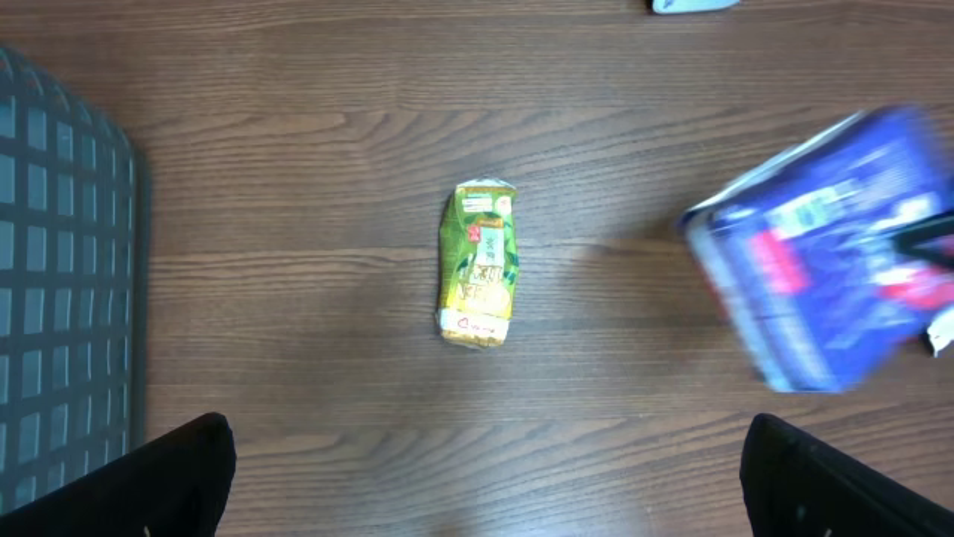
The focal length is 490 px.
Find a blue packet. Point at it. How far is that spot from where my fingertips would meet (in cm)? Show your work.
Where the fingertips would meet: pixel (473, 441), depth: about 9.5 cm
Blue packet: pixel (826, 296), depth: about 25.9 cm
Ahead = object depth - fingertip depth = 25.9 - 9.5 = 16.4 cm
Right of the fingertips: about 19.0 cm
Down from the fingertips: about -2.0 cm
Distance = sqrt(ahead^2 + right^2 + down^2) = sqrt(16.4^2 + 19.0^2 + (-2.0)^2) = 25.2 cm
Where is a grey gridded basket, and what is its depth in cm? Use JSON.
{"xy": [75, 184], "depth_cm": 32.8}
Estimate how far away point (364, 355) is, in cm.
42.8
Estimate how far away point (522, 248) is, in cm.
43.8
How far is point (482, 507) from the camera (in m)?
0.427
